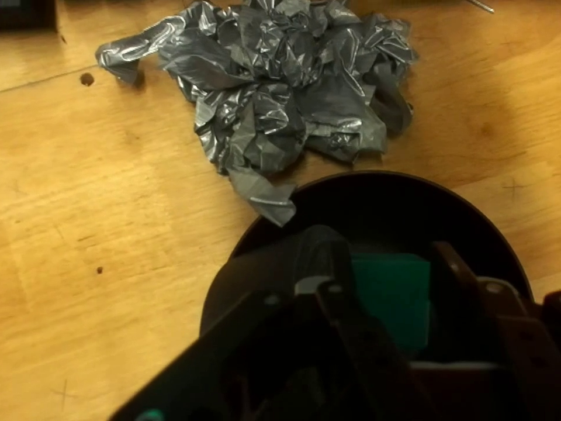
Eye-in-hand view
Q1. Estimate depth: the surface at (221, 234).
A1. 30.0 centimetres

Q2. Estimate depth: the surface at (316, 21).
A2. 27.1 centimetres

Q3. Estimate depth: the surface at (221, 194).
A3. 30.2 centimetres

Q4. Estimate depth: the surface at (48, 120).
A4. 31.4 centimetres

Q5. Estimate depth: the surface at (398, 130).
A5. 27.1 centimetres

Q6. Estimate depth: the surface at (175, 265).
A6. 30.0 centimetres

